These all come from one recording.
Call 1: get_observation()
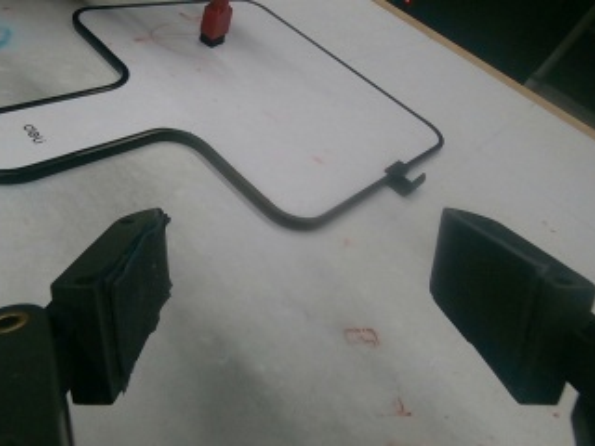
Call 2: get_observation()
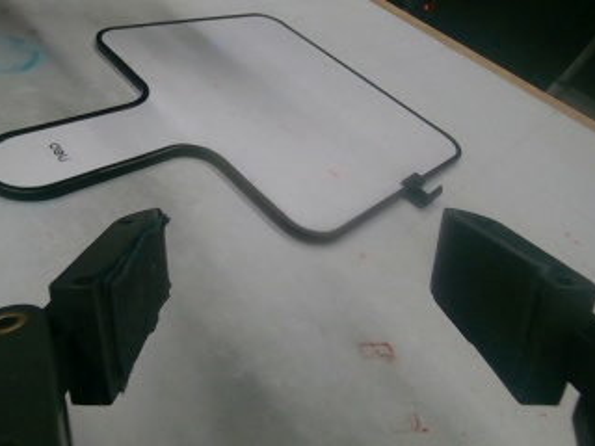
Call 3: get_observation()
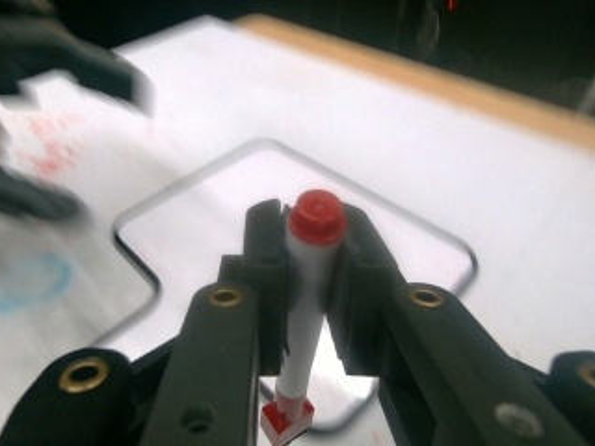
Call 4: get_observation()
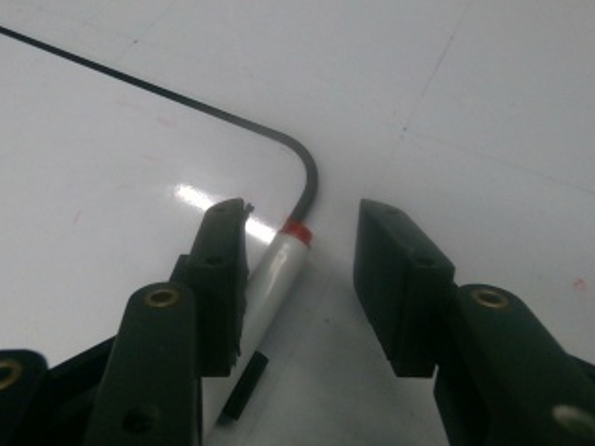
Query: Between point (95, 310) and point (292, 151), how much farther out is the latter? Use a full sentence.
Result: Behind point (95, 310), at a greater camera distance, sits point (292, 151), by 0.9 inches.
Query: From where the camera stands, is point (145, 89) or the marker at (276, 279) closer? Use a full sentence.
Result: Point (145, 89) and the marker at (276, 279) differ in depth, and the closer of them is the marker at (276, 279).
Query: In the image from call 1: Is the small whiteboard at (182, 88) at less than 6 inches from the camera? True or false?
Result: False.
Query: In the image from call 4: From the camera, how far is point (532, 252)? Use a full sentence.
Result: Along the camera's viewing axis, point (532, 252) is 4.7 inches out.
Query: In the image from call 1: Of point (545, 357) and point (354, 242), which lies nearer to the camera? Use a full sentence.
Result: Comparing how far point (545, 357) and point (354, 242) are from the camera, the nearer is point (545, 357).
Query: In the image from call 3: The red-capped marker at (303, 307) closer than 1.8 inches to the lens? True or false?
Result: False.
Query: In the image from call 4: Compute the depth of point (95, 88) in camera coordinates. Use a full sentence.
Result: As far as I can tell, point (95, 88) is 5.9 inches from the camera.
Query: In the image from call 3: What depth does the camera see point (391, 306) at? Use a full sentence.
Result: Point (391, 306) has a depth from the camera of 2.9 inches.
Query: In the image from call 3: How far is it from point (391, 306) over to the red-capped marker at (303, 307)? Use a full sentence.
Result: Between point (391, 306) and the red-capped marker at (303, 307), the distance is 1.1 inches.
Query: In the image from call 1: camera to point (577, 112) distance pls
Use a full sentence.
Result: The estimated depth of point (577, 112) from the camera is 57.8 inches.
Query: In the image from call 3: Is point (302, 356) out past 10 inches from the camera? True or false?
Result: False.
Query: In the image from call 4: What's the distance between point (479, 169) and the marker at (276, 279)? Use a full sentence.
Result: A straight line from point (479, 169) to the marker at (276, 279) would be 2.9 inches long.
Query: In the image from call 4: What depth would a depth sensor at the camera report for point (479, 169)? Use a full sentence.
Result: Seen from the camera, point (479, 169) lies at a depth of 5.2 inches.
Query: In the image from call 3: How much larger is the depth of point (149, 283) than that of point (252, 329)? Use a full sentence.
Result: How much farther point (149, 283) is than point (252, 329) from the camera: 7.2 inches.
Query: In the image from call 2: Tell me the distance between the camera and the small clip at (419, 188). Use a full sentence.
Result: The estimated depth of the small clip at (419, 188) from the camera is 8.9 inches.
